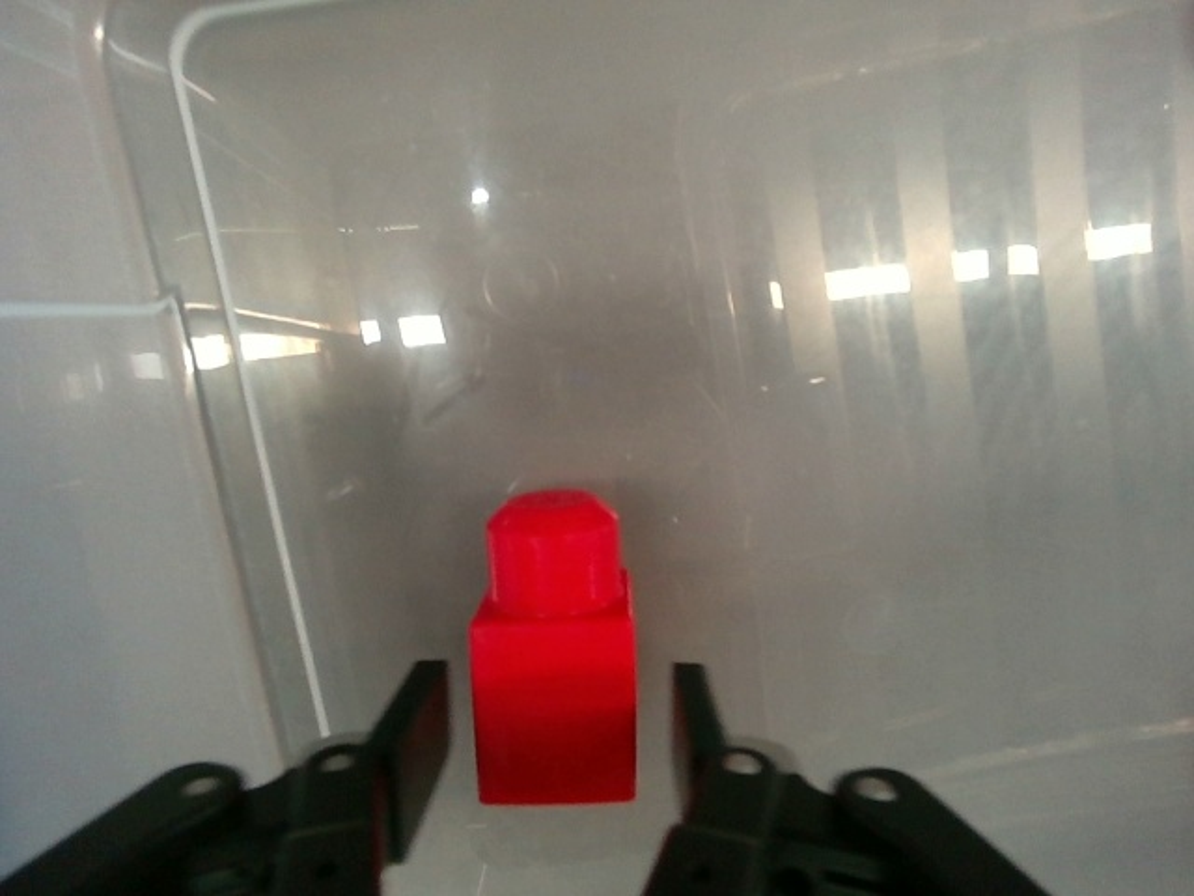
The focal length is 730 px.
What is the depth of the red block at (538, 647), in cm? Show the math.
True size ≈ 3.0 cm
Endpoints: (471, 647), (633, 647)
Size in the image = 633 - 471 = 162 px
Distance from the camera = focal length * true size / size in the image = 730 * 3.0 / 162 = 13.5 cm
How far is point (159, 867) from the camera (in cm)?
9.4
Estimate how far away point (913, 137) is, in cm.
15.2
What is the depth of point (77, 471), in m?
0.167
